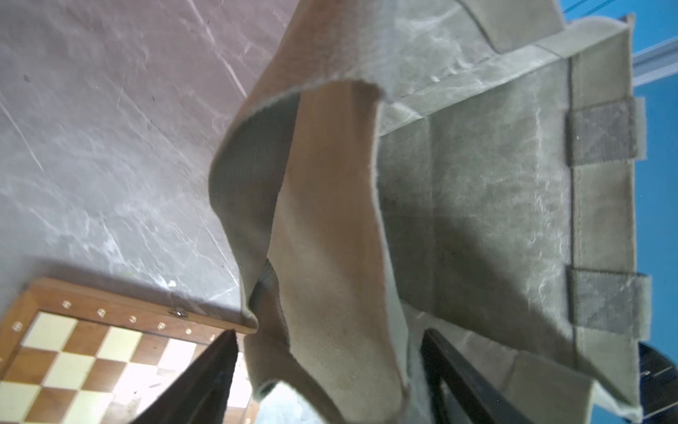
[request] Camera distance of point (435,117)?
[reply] 27.2 cm.
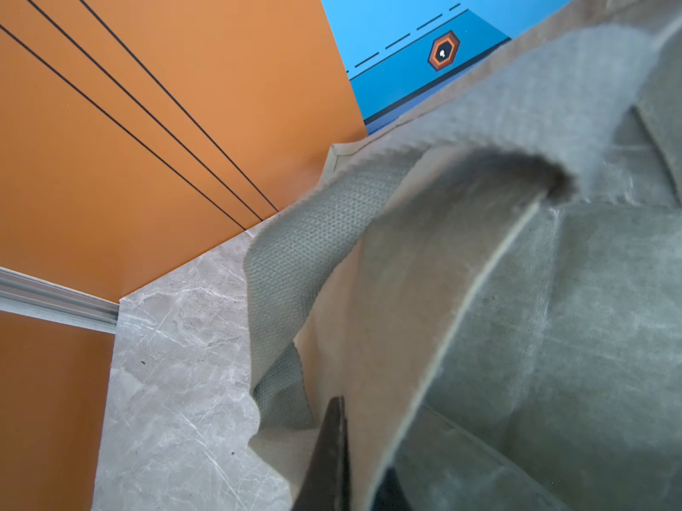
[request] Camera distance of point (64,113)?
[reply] 32.8 cm.
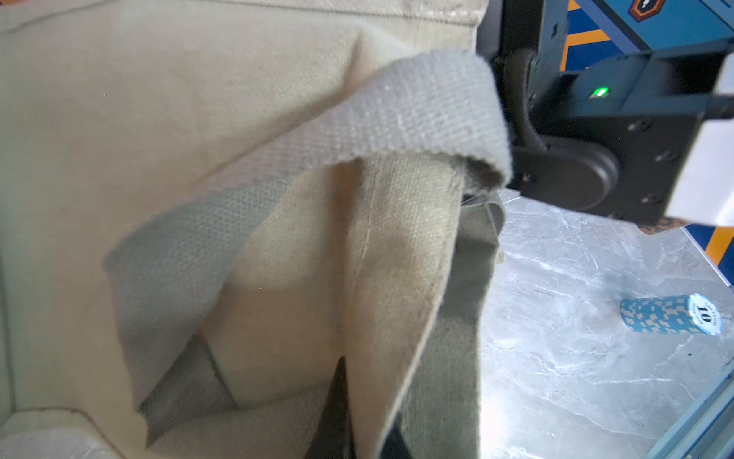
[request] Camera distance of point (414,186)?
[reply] 6.9 cm.
